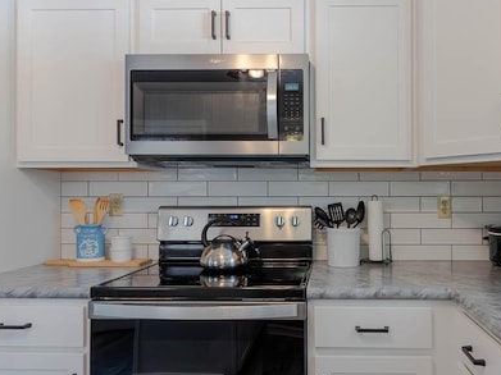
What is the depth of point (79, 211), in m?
2.191
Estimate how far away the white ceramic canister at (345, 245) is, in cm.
202.3
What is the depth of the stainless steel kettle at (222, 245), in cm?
188.0
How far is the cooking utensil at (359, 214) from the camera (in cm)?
213.9
